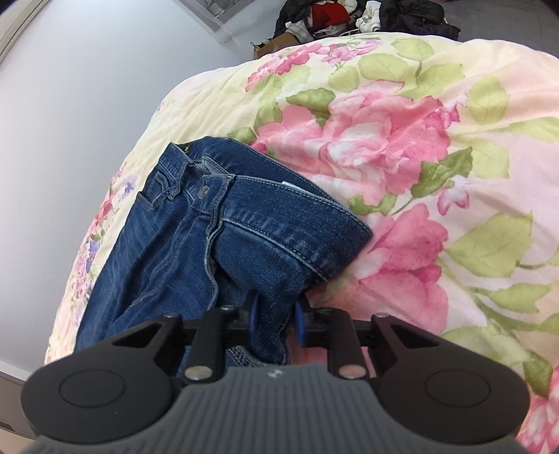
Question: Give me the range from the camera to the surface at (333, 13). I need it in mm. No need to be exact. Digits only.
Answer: 1297

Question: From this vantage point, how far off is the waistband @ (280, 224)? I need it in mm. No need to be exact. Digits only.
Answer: 156

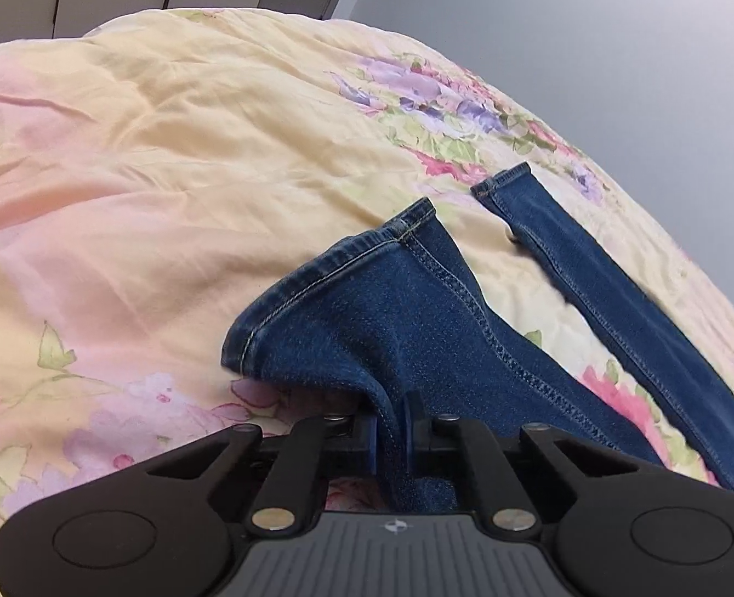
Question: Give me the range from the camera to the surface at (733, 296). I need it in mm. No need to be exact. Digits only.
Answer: 1326

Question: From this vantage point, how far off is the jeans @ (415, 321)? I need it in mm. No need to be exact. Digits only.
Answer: 198

